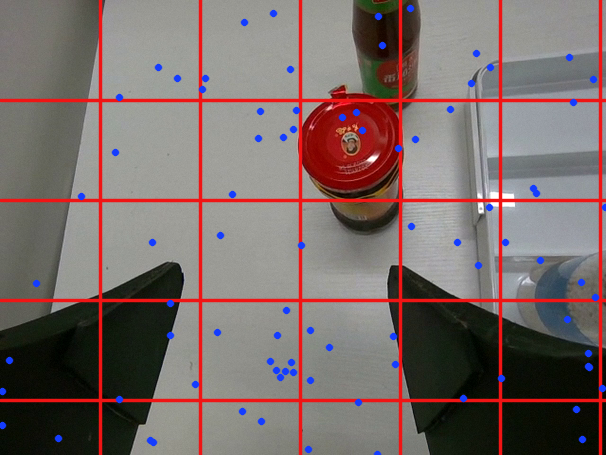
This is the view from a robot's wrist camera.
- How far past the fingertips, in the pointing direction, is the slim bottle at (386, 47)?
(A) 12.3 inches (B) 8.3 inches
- B
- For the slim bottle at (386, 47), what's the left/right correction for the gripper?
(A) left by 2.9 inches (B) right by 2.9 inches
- B
